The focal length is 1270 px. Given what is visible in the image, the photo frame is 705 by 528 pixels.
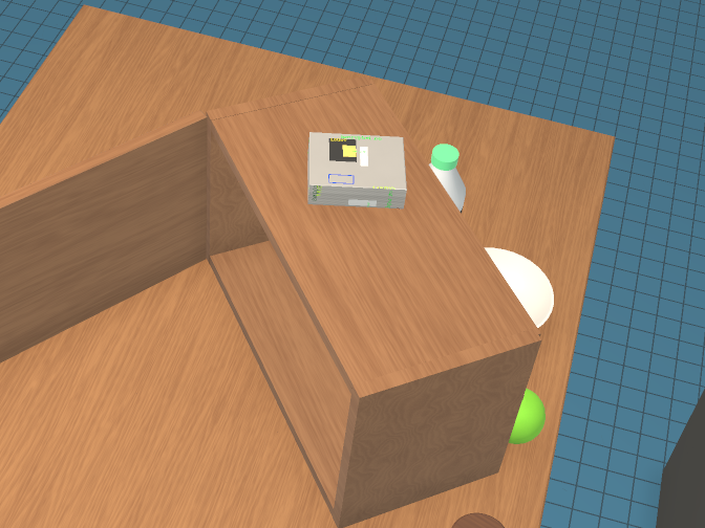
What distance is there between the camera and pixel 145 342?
1.442 metres

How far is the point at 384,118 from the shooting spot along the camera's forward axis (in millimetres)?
1381

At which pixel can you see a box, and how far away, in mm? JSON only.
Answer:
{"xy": [356, 171], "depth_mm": 1282}

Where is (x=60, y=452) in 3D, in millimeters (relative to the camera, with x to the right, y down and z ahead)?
(-306, 197, 1338)

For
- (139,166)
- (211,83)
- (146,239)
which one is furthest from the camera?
(211,83)

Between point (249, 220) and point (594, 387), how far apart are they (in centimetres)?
110.3

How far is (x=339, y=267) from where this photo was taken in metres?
1.233

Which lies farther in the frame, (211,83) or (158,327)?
(211,83)

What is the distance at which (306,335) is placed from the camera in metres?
1.450

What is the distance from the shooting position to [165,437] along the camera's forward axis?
1.361m

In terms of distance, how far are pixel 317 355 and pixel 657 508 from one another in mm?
1036

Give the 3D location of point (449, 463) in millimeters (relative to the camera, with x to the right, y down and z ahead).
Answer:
(99, 205, 1303)

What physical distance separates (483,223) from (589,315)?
3.144ft

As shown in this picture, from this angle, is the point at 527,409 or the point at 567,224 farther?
the point at 567,224

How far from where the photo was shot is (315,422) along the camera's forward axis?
54.03 inches

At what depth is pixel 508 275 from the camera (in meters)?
1.544

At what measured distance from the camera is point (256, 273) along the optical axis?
150.5 cm

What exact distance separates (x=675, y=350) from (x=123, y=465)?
143.3cm
